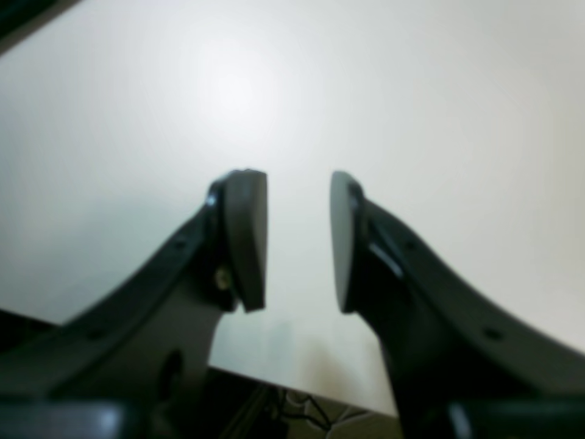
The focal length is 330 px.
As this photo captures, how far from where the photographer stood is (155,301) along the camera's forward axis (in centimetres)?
6.5

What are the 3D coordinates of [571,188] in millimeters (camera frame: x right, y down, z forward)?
(152, -17, 178)

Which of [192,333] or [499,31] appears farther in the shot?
[499,31]

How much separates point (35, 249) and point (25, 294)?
0.03 m

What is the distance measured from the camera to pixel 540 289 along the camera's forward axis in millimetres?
168

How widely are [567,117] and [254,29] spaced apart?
0.20 m

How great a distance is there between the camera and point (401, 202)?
0.606 ft

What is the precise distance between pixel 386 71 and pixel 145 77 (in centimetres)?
15.4

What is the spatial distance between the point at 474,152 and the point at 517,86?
1.98 inches

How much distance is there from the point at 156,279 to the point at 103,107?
0.19m

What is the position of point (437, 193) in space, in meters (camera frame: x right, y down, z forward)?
(0.081, -0.014, 0.184)

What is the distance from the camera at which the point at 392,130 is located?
7.67 inches

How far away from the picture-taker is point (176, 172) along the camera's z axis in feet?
0.66

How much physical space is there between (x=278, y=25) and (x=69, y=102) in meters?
0.14

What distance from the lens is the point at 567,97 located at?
7.47 inches

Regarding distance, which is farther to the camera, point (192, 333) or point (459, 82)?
point (459, 82)

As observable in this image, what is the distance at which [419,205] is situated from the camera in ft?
0.60

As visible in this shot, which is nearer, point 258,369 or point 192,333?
point 192,333

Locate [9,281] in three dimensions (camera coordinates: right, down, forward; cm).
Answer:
(-16.4, 3.6, 19.4)

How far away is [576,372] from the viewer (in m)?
0.05

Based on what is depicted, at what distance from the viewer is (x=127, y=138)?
209 mm
